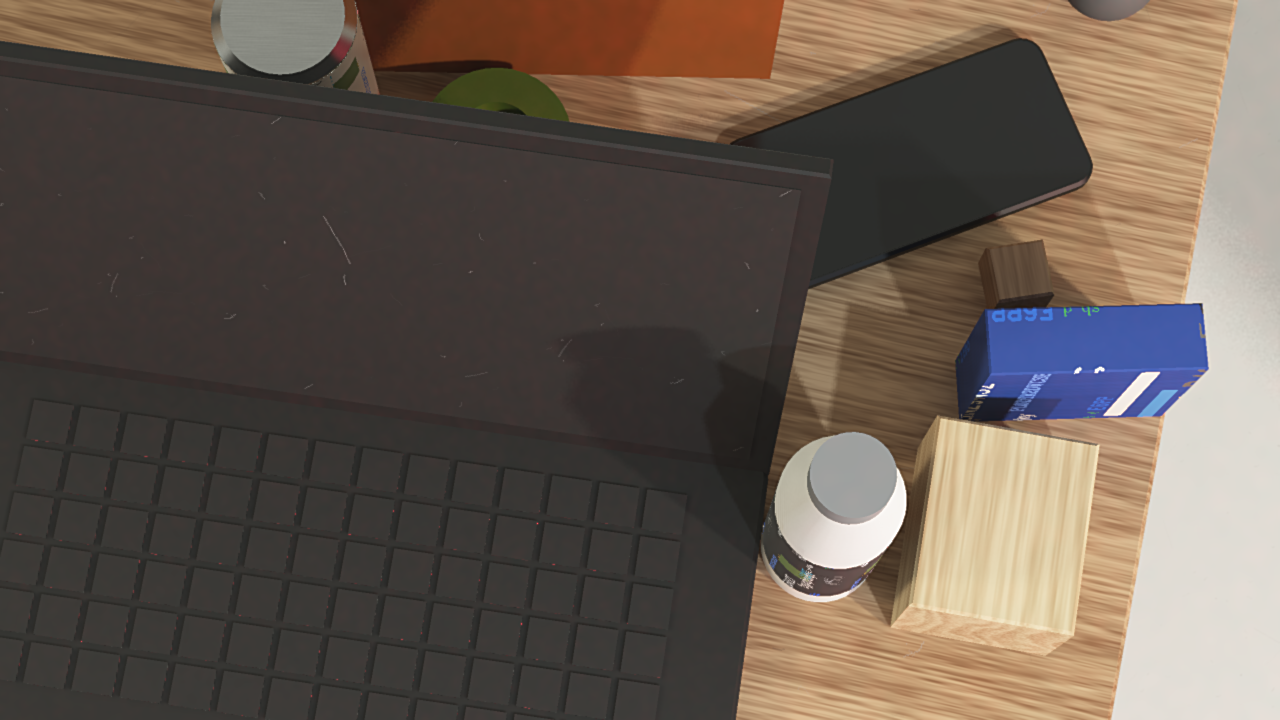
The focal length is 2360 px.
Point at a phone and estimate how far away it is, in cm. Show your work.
Pixel: (936, 155)
Endpoints: (886, 85), (943, 239)
Size in pixels = sqrt((943 - 886)^2 + (239 - 85)^2) = 164 px
True size: about 7.0 cm
Depth = focal length * true size / size in pixels = 2360 * 7.0 / 164 = 100.7 cm
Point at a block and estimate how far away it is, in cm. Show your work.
Pixel: (1016, 276)
Endpoints: (982, 284), (1048, 270)
Size in pixels = sqrt((1048 - 982)^2 + (284 - 270)^2) = 67 px
True size: about 2.7 cm
Depth = focal length * true size / size in pixels = 2360 * 2.7 / 67 = 95.1 cm
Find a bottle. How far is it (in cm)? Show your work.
Pixel: (832, 516)
Endpoints: (774, 494), (892, 538)
Size in pixels = sqrt((892 - 774)^2 + (538 - 494)^2) = 126 px
True size: about 4.5 cm
Depth = focal length * true size / size in pixels = 2360 * 4.5 / 126 = 84.3 cm
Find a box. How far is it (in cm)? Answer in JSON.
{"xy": [1080, 361], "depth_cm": 87.9}
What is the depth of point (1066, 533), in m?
0.88
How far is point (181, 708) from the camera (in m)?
0.91
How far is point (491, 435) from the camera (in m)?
0.94
